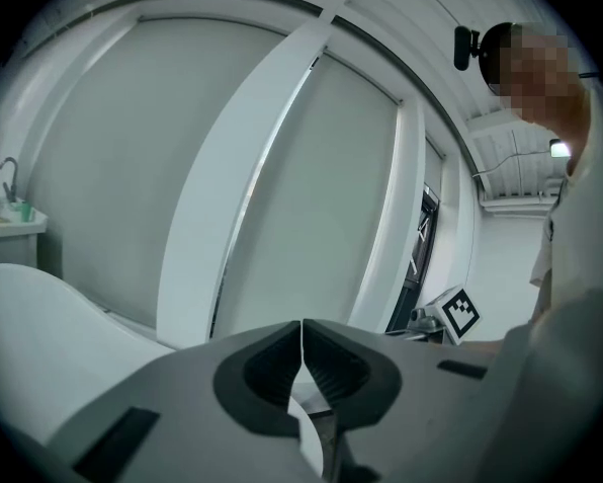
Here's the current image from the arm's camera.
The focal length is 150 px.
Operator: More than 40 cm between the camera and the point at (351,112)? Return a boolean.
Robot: true
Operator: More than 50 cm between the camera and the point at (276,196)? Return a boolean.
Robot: true
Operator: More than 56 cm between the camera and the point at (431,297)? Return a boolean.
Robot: true
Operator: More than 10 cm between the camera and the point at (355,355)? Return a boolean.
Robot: false
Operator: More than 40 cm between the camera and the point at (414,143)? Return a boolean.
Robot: true
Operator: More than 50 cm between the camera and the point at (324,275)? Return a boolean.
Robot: true
